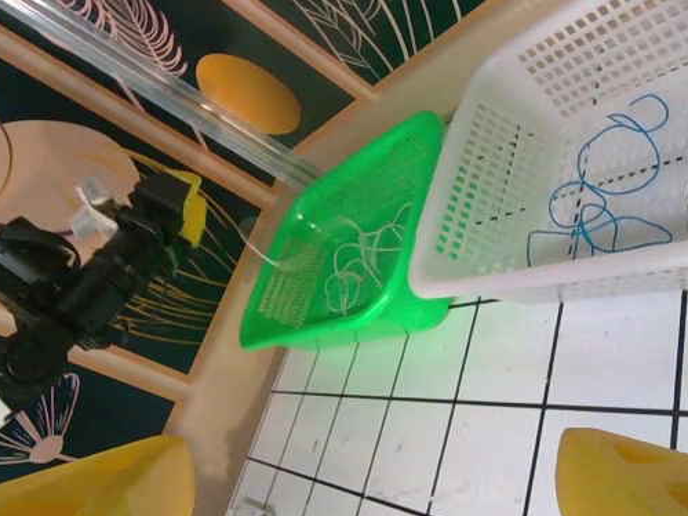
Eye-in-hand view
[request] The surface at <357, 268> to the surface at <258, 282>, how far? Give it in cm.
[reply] Roughly 15.1 centimeters.
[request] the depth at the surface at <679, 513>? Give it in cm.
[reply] The depth is 6.2 centimeters.
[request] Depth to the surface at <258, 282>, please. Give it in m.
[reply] Around 0.807 meters.
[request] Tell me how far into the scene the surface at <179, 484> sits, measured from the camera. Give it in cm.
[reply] The depth is 8.9 centimeters.
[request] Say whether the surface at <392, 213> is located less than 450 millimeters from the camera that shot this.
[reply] No.
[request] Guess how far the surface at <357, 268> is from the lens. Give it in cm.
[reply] Close to 77.1 centimeters.
